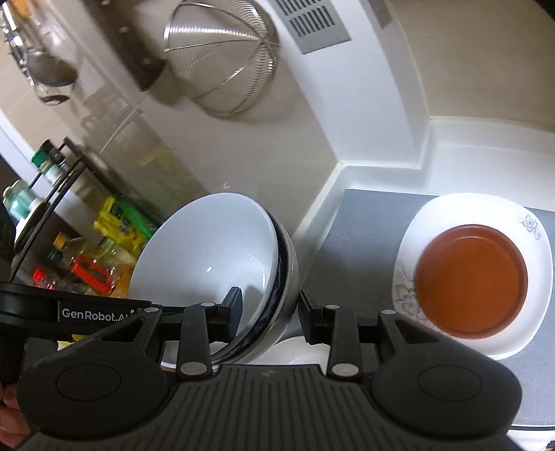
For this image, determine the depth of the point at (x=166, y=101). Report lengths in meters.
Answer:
0.22 metres
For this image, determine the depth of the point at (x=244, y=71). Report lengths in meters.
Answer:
0.23 metres
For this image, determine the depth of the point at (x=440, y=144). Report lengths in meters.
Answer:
0.40 metres
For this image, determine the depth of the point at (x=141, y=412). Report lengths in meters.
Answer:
0.04 metres
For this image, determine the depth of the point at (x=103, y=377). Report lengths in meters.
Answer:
0.04 metres
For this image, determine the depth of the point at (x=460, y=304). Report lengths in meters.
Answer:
0.23 metres
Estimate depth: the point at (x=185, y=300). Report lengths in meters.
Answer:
0.18 metres
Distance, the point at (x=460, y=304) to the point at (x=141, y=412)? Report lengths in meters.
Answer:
0.31 metres
